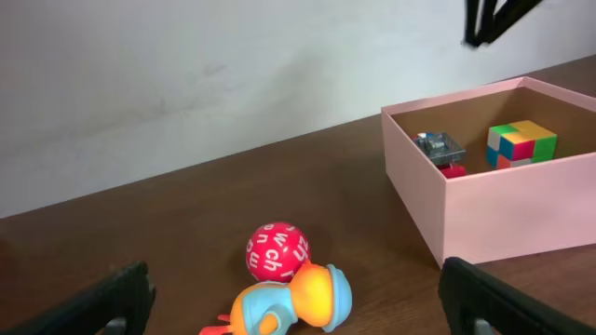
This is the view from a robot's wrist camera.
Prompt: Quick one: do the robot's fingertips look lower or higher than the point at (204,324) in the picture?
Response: Higher

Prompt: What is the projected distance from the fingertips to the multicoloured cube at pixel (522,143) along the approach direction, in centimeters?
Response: 24.9 centimeters

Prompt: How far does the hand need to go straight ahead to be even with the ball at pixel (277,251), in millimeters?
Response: 152 millimeters

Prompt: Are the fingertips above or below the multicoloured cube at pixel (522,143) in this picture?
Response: Below

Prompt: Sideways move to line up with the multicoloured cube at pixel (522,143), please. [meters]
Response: Right by 0.255 meters

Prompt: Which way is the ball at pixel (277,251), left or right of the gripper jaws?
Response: Left

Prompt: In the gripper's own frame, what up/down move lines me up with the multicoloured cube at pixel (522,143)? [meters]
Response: Down by 0.053 meters

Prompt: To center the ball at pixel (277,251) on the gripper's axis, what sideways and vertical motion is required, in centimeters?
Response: Left by 2.0 centimeters; down by 12.5 centimeters

